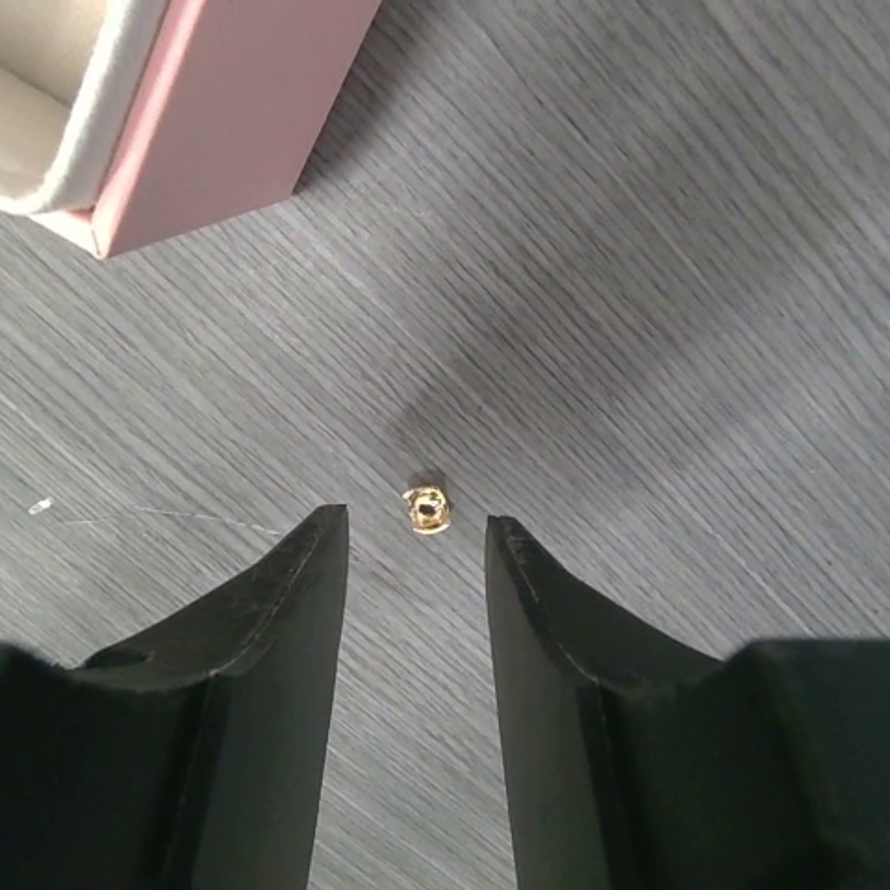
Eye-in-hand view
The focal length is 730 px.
[request] Which vertical edge of the frame is the closest one to the cream-white rectangular cushion near 0,97, right or left?
[reply] left
[request] To keep a napkin apart from the pink box near 243,78, which side of the photo, right or left, should it be placed on?
[reply] right
